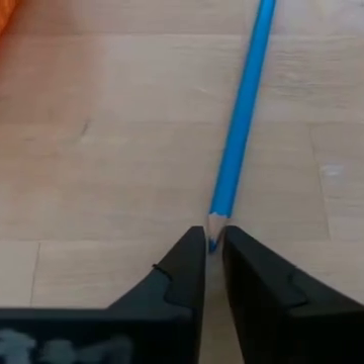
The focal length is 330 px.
How long is a straight line from the fingertips to the blue pencil at column 241, row 112? Give it in cm. A rough figure will do. Digits only. 5
